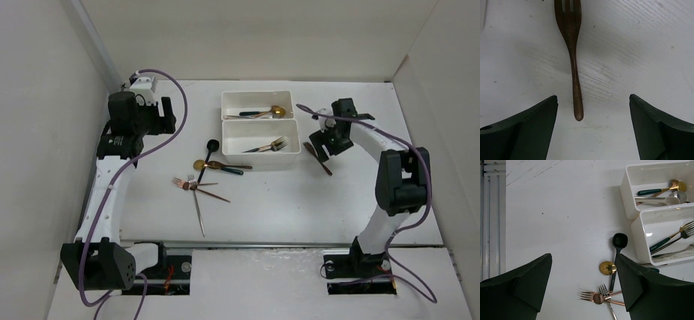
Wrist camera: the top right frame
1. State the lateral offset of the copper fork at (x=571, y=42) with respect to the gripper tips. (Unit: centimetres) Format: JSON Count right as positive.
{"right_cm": -2}
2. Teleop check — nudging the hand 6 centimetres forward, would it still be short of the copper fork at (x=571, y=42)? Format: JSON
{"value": false}
